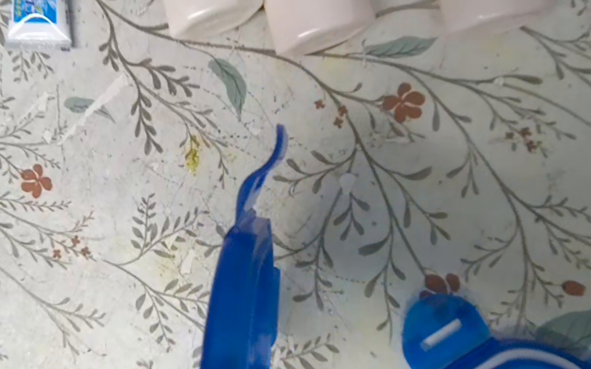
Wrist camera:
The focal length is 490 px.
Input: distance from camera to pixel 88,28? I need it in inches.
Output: 8 inches
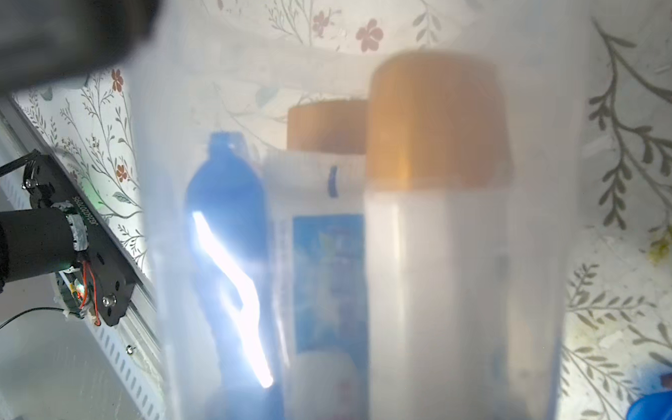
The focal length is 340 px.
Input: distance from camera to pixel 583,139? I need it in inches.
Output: 5 inches
